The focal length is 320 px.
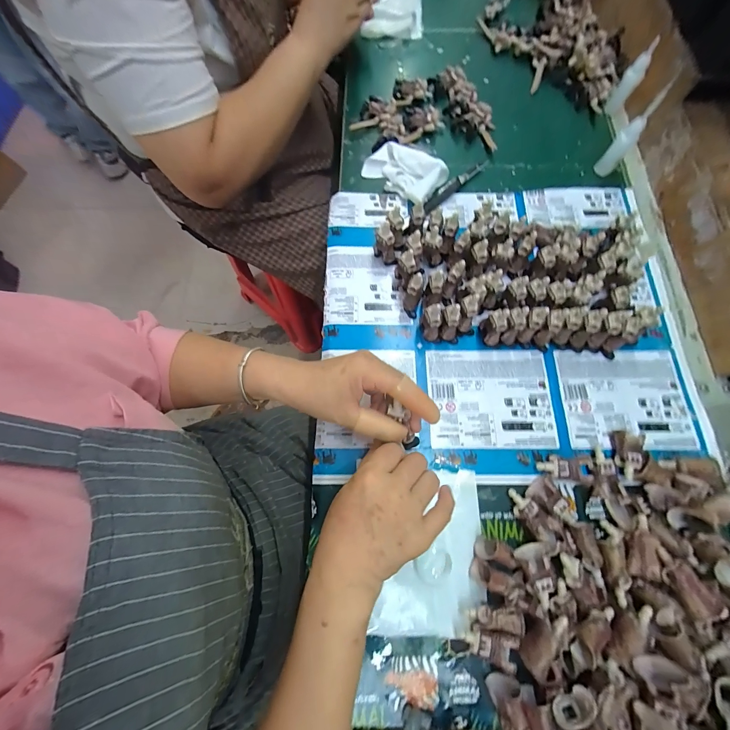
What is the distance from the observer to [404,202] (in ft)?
1.404

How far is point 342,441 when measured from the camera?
0.335 m

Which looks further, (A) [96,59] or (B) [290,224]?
(B) [290,224]

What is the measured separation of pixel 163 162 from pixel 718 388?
725 mm

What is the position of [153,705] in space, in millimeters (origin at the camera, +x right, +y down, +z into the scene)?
(-114, 182, 170)

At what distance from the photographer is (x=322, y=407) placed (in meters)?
0.274

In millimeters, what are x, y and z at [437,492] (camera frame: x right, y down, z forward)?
(60, 105, 260)

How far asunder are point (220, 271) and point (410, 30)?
1.158 metres

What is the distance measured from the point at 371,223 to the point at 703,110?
443 mm

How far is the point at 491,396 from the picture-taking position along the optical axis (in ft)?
1.149

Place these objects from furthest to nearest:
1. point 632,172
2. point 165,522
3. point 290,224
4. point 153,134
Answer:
point 290,224
point 632,172
point 153,134
point 165,522

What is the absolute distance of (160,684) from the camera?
176mm

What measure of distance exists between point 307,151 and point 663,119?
542 millimetres

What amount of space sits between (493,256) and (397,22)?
19.44 inches

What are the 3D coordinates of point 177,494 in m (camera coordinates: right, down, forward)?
(-0.130, 0.090, 0.220)

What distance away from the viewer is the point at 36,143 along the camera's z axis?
4.546ft

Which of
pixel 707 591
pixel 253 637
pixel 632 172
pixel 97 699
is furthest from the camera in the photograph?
pixel 632 172

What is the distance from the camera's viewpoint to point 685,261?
389 millimetres

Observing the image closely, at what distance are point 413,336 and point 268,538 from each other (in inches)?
11.09

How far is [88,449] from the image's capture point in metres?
0.190

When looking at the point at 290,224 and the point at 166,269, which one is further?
the point at 166,269

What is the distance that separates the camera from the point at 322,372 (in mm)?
270

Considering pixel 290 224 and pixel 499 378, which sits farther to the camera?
pixel 290 224
